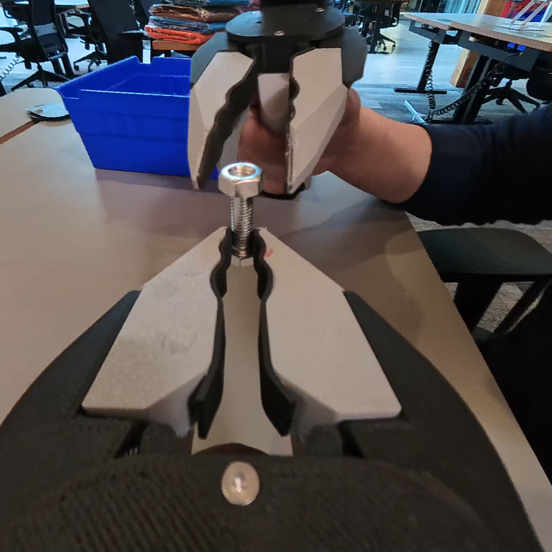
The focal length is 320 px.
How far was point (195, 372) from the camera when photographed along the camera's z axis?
0.07 metres

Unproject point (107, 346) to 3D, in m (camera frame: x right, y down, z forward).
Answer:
(-0.041, 0.017, 0.075)

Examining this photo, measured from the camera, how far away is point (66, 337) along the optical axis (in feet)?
0.72

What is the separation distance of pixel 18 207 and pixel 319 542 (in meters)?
0.43

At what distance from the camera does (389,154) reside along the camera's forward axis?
0.30 meters

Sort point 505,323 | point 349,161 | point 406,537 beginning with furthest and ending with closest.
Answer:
point 505,323 > point 349,161 > point 406,537

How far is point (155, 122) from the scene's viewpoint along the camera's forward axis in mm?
351

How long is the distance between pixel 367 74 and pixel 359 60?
486.1 cm

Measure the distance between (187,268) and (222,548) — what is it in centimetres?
7.3

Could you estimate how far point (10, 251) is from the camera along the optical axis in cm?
28.0

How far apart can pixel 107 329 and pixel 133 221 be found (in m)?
0.29

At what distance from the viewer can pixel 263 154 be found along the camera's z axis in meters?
0.23

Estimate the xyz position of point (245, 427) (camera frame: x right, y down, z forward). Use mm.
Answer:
(-19, 88, 192)

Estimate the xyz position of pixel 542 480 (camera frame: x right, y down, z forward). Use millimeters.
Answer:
(137, 106, 190)

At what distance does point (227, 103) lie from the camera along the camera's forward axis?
14.6cm

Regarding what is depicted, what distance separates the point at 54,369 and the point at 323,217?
321 millimetres

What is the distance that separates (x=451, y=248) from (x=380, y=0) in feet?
18.66

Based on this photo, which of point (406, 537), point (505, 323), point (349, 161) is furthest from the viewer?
point (505, 323)

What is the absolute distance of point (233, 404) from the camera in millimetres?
200

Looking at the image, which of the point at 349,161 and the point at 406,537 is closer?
the point at 406,537

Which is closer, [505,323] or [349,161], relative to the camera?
[349,161]

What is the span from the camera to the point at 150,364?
0.07m
